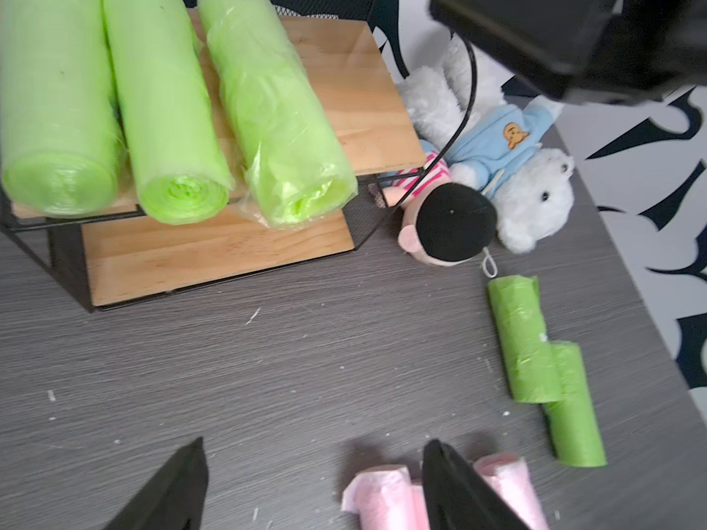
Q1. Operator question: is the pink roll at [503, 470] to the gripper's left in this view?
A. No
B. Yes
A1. A.

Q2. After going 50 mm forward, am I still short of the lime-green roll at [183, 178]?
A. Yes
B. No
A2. A.

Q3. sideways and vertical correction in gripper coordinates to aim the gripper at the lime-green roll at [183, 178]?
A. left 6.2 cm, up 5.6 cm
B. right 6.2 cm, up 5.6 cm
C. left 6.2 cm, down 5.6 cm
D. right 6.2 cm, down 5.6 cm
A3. A.

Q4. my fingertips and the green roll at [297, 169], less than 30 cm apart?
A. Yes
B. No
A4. A.

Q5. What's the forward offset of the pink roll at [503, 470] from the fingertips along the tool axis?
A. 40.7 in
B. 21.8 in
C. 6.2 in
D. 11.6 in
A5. C.

